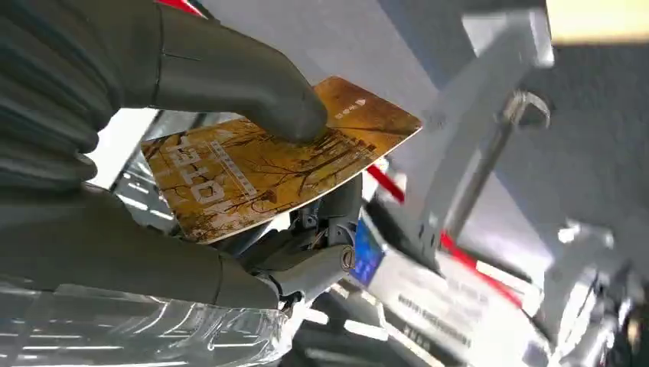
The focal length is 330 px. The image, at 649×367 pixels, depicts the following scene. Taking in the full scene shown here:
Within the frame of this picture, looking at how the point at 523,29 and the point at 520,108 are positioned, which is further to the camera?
the point at 520,108

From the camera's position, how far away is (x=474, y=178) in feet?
5.615

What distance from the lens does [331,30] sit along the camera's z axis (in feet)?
6.912

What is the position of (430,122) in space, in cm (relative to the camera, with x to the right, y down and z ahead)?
(41.4, -24.8, 129.4)

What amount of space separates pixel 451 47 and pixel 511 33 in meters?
0.415

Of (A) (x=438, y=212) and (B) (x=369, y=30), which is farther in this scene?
(B) (x=369, y=30)

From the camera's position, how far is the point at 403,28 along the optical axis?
1.748 metres

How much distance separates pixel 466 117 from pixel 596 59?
2.056 feet

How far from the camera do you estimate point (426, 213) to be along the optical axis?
1.186 metres

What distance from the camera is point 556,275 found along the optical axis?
2.723 metres

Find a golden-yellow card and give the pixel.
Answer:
(268, 164)

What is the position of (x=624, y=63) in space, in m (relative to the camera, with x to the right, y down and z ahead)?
(1.162, -0.474, 1.272)

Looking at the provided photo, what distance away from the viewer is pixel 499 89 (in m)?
1.290

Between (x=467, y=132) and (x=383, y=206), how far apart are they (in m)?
0.420

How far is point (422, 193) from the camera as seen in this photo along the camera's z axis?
3.889 ft

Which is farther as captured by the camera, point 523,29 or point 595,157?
point 595,157

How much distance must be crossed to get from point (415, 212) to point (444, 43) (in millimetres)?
1021

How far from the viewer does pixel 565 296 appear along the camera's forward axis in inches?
103.68
